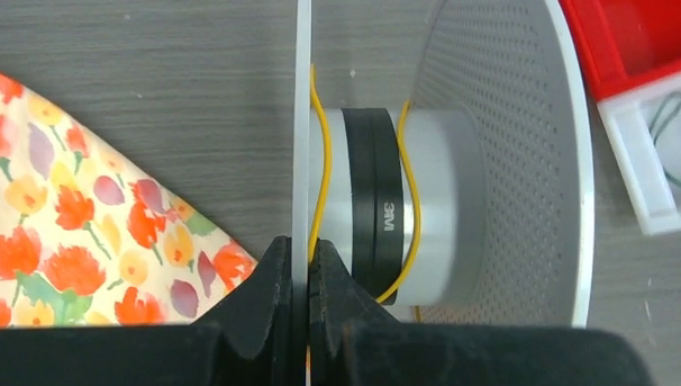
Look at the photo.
(1) Say the depth of the spot at pixel (636, 120). Report lengths in cm. Just the number.
Solution: 42.4
(2) Say the depth of the spot at pixel (389, 15). Report lengths in cm. Just the number.
Solution: 44.8
(3) Say the depth of the spot at pixel (528, 46). Report lengths in cm. Just the number.
Solution: 13.5
(4) Say the depth of the spot at pixel (261, 132). Report lengths in cm. Just the number.
Solution: 41.5
(5) Say the depth of the spot at pixel (563, 47). Report lengths in cm. Just the number.
Solution: 11.9
(6) Say the depth of the spot at pixel (581, 159). Report lengths in cm. Just the number.
Solution: 11.2
(7) how far the spot at pixel (581, 159) from the spot at pixel (346, 16)
Report lengths in cm. Just the number.
Solution: 36.6
(8) What distance is the spot at pixel (346, 16) from the camera at? Report lengths in cm. Just the number.
Solution: 44.2
